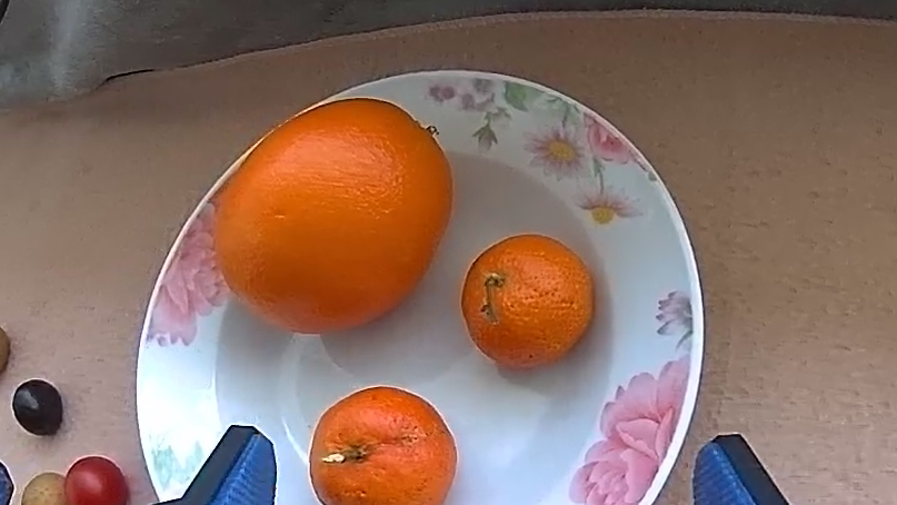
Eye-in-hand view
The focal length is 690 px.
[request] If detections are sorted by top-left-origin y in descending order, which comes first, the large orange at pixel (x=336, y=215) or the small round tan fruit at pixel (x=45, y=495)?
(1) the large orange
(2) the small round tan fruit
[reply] (2) the small round tan fruit
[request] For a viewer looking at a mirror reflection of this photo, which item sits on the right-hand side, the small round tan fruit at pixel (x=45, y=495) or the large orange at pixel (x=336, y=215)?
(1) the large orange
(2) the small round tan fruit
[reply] (2) the small round tan fruit
